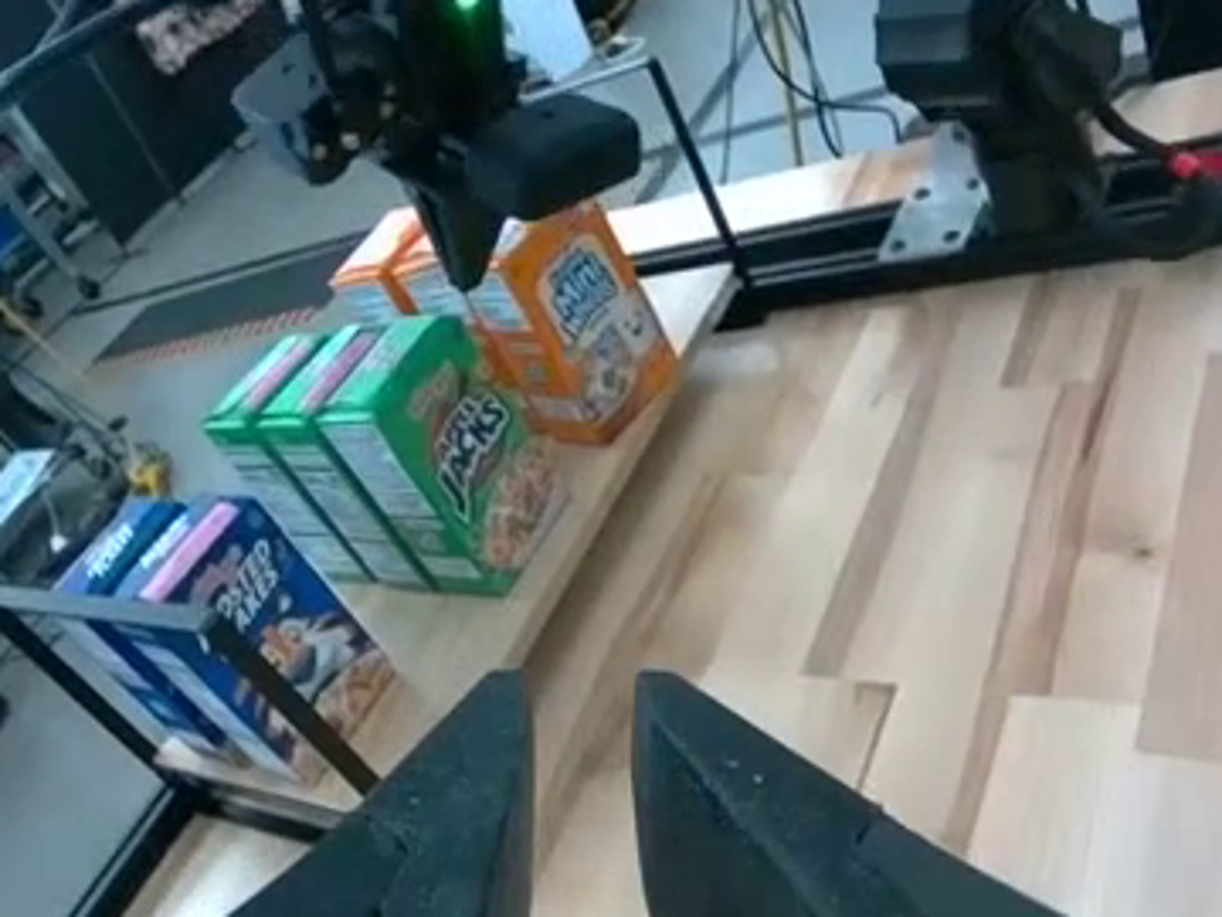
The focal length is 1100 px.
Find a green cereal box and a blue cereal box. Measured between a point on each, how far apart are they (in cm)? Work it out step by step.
Green cereal box: pixel (446, 453), depth ≈ 51.0 cm
Blue cereal box: pixel (235, 568), depth ≈ 47.2 cm
Difference across the image ≈ 10.3 cm
Depth difference = 51.0 − 47.2 = 3.8 cm
Total distance = √(difference across the image² + depth difference²) = √(10.3² + 3.8²) = 11.0 cm
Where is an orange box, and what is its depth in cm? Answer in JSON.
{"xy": [575, 334], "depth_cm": 56.5}
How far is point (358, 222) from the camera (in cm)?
407.6
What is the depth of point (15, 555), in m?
3.285
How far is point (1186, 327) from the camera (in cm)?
50.5
